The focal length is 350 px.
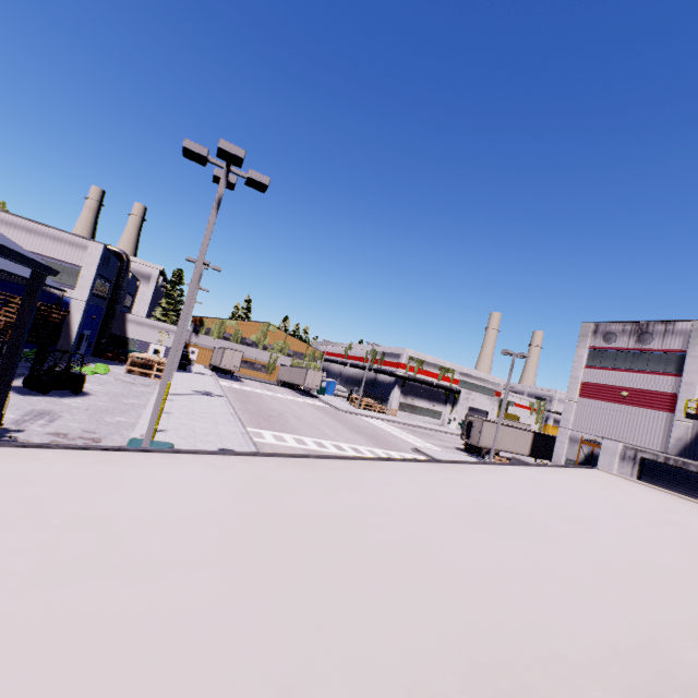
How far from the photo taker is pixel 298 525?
2.03 meters

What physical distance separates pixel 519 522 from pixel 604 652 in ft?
4.07

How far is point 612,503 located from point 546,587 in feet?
8.01

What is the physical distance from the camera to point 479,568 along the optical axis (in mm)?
1896

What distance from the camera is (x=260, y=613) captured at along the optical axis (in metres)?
1.32

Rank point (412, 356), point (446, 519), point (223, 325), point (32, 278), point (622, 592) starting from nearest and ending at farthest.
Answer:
point (622, 592) → point (446, 519) → point (32, 278) → point (412, 356) → point (223, 325)

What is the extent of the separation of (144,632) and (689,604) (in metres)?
2.68

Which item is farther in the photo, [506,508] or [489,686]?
[506,508]

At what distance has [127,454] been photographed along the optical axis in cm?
266

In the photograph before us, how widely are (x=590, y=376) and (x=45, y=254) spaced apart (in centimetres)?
4699

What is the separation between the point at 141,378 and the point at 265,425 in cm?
1313

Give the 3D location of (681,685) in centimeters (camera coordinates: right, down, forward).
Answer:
(126, 127, 132)

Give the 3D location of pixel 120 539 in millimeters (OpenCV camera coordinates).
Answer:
(-1058, 881, 1616)

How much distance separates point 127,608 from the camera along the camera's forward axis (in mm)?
1236

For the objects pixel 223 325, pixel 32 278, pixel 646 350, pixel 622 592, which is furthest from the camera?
pixel 223 325

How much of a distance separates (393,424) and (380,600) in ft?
148

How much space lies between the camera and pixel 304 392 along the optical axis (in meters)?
58.6

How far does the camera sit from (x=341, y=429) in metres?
31.5

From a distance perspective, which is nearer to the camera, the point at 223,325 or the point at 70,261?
the point at 70,261

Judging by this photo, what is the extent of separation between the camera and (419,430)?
46.9 meters

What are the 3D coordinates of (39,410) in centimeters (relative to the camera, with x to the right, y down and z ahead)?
(-1336, 266, 1508)

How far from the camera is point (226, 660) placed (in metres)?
1.10

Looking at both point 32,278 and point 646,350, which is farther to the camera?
point 646,350
